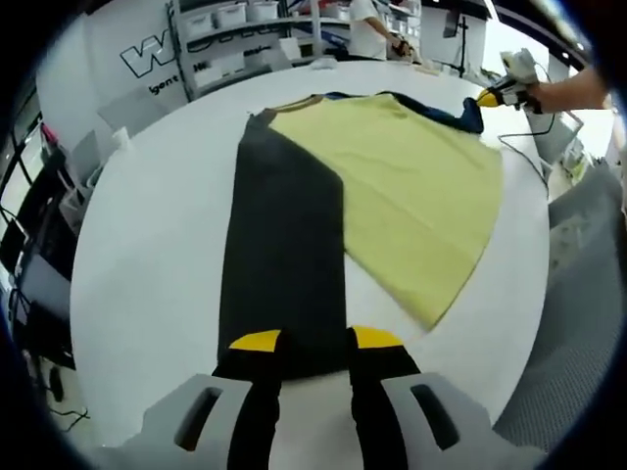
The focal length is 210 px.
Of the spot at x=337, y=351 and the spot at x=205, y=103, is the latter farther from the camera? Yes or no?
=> yes
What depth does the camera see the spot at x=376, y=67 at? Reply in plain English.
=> The distance between the lens and the spot at x=376, y=67 is 84.1 centimeters.
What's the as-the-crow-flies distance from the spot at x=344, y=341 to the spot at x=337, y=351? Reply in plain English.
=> Measured in 3D, the distance from the spot at x=344, y=341 to the spot at x=337, y=351 is 0.8 centimeters.
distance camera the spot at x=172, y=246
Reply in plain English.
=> In this image, the depth of the spot at x=172, y=246 is roughly 17.9 centimeters.
